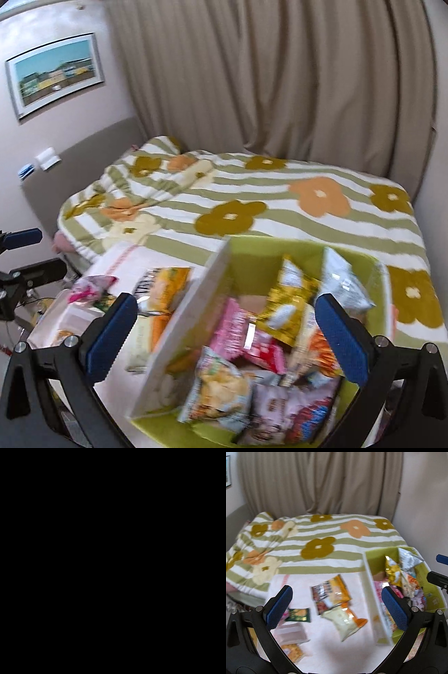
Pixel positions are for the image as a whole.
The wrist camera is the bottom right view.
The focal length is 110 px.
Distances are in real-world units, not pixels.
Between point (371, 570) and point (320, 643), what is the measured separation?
33.3 centimetres

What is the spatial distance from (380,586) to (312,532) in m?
0.86

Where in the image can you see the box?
(429, 588)

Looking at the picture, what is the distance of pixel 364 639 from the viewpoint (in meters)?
0.27

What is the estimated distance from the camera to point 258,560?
0.73 meters

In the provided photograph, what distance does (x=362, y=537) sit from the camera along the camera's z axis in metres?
0.89

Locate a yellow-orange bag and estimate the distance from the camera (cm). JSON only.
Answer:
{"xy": [332, 592], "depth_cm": 32.9}

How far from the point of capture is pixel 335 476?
86.8 cm

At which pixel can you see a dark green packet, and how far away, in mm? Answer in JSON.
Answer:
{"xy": [298, 615], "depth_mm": 334}

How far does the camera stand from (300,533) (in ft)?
3.30

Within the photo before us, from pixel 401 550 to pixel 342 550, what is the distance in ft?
1.53

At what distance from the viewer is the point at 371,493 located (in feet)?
3.30

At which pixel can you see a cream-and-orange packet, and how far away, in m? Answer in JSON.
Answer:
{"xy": [345, 621], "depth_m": 0.277}

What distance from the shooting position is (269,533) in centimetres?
88.6

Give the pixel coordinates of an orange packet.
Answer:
(293,653)

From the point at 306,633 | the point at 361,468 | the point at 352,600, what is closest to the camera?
the point at 306,633

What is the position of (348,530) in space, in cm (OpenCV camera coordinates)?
(10.0, -29.7, 92.3)

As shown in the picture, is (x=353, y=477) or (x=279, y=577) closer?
(x=279, y=577)

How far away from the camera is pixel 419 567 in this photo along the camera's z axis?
1.120 feet

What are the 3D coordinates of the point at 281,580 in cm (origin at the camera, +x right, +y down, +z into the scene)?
(-25.4, 8.3, 43.3)

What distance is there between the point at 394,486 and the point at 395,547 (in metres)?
1.17

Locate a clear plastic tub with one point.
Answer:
(291, 632)

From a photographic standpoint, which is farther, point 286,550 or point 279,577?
point 286,550
